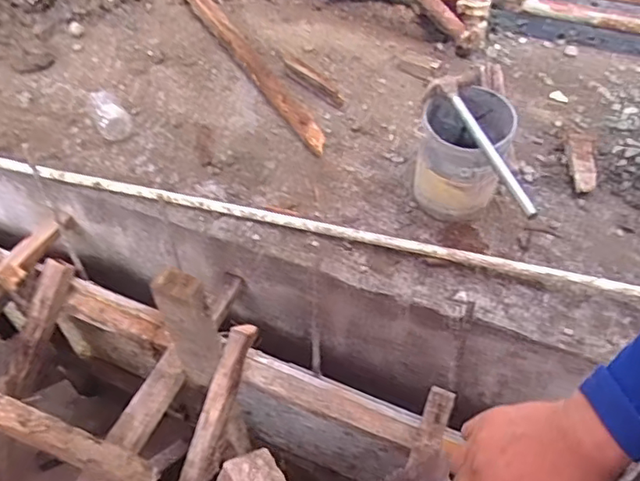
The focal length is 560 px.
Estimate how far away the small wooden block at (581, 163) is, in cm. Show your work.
Edge pixels: (576, 132), (584, 193)
Physical size ≈ 13.9 cm
Size in pixels = √((584 − 576)² + (193 − 132)²) = 62 px
Distance from the camera = focal length × physical size ÷ size in pixels = 560 × 13.9 ÷ 62 = 125.5 cm
